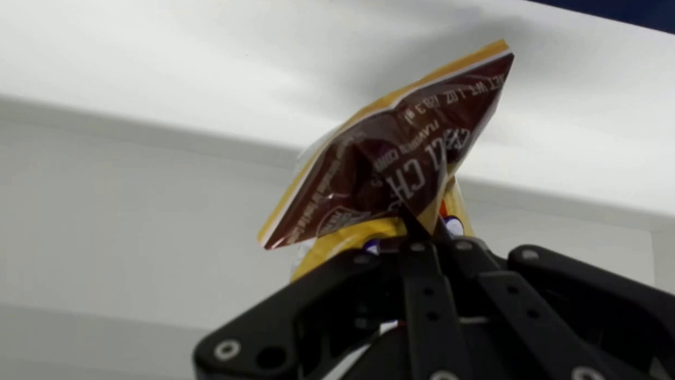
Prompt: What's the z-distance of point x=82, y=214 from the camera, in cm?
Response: Around 41.8 centimeters

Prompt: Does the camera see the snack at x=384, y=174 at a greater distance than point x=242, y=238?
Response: No

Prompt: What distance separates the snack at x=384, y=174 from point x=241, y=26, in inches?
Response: Around 5.5 inches

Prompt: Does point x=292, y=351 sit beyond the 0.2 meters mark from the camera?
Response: No

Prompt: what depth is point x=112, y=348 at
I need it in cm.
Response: Around 40.0 centimeters

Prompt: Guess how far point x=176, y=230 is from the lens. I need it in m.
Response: Around 0.428 meters

